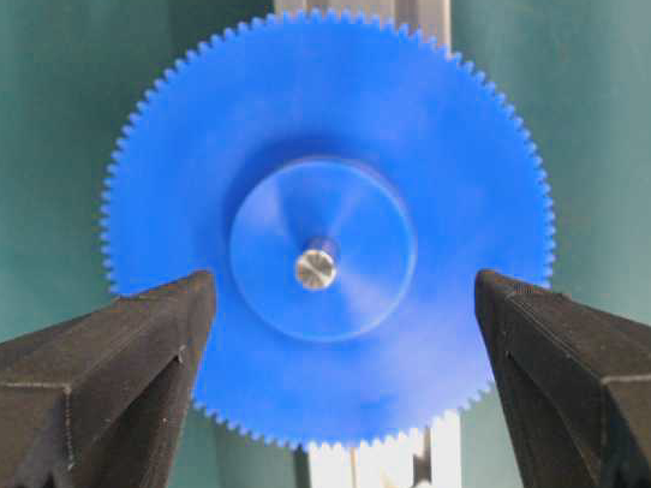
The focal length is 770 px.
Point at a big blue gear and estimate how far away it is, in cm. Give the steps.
Location: (327, 244)
Edges: (198, 47), (467, 403)
Apparent size = √((467 − 198)² + (403 − 47)²) = 446 px
Actual size ≈ 15.7 cm
Depth = focal length × actual size ÷ apparent size = 770 × 15.7 ÷ 446 = 27.1 cm
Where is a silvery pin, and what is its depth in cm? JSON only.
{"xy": [316, 265], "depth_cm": 24.3}
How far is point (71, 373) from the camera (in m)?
0.104
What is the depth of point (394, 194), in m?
0.257
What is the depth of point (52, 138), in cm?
31.8
